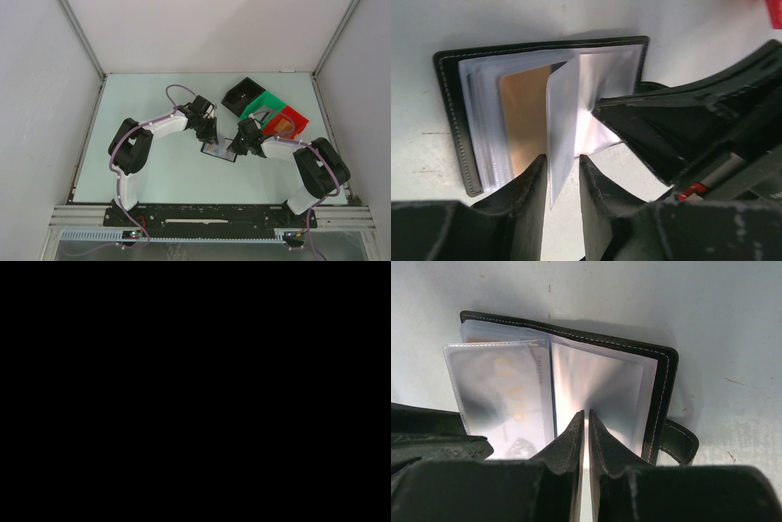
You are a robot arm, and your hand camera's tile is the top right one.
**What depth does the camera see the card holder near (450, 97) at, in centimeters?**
13.1

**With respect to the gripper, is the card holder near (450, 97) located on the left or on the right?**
left

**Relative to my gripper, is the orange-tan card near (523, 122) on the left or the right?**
left

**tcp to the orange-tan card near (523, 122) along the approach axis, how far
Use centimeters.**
1.7

